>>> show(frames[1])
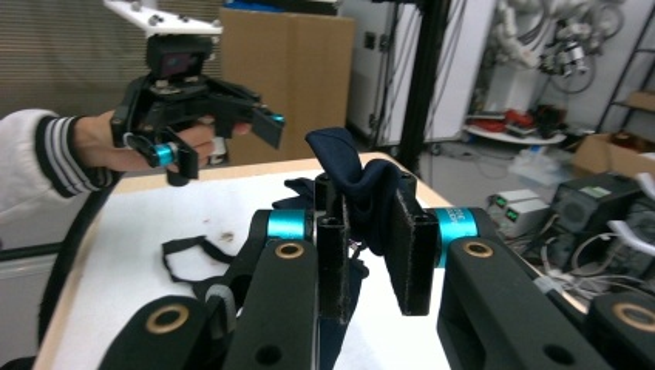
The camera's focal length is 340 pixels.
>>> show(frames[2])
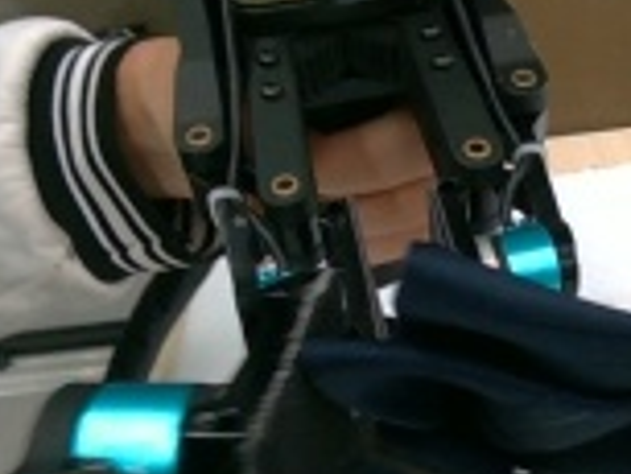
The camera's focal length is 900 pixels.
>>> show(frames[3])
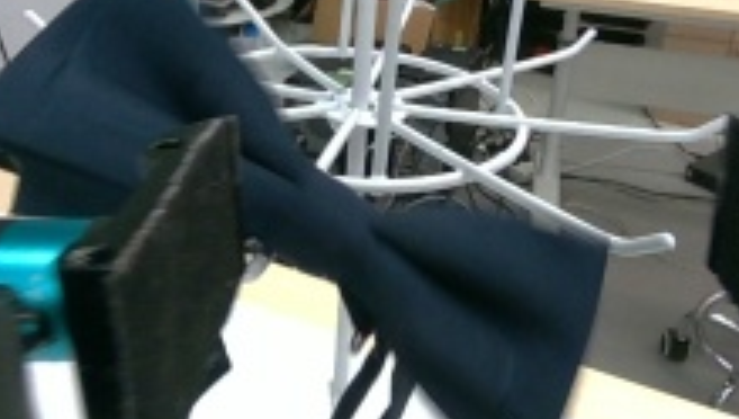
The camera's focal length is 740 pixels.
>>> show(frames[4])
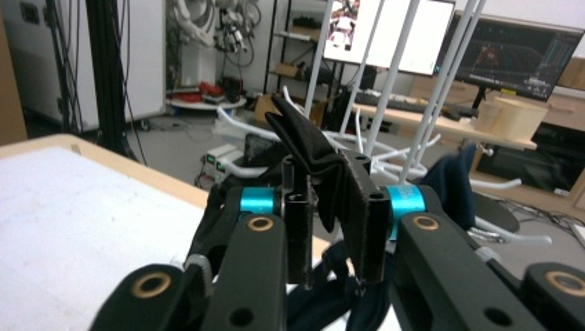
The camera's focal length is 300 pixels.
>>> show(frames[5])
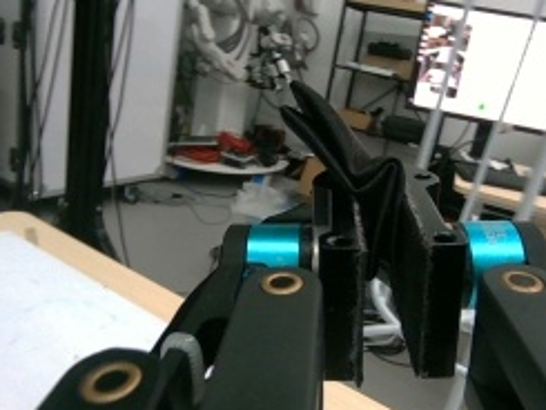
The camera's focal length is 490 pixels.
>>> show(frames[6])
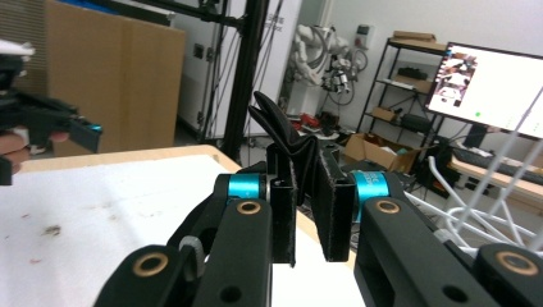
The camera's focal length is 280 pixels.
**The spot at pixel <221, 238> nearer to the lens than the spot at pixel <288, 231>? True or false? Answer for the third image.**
True

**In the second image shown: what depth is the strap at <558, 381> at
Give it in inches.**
3.8

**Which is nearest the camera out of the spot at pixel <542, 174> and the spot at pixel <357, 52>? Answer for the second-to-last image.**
spot at pixel <542, 174>

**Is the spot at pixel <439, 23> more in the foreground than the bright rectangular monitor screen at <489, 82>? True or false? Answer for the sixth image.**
False

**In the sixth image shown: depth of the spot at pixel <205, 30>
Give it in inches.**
84.5

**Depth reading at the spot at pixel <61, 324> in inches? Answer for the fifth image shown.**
19.4

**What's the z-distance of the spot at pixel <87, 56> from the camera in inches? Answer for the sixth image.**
61.2

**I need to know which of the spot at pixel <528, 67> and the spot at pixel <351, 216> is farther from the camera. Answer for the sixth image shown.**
spot at pixel <528, 67>

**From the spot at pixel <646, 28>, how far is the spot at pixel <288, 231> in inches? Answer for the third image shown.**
81.1

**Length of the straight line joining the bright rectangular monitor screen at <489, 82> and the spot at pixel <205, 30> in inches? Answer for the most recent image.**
73.5

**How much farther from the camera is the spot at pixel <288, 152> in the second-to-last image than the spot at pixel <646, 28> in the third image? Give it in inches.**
57.8

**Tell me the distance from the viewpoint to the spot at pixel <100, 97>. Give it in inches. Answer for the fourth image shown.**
50.3

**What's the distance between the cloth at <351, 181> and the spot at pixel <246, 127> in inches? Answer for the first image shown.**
9.2

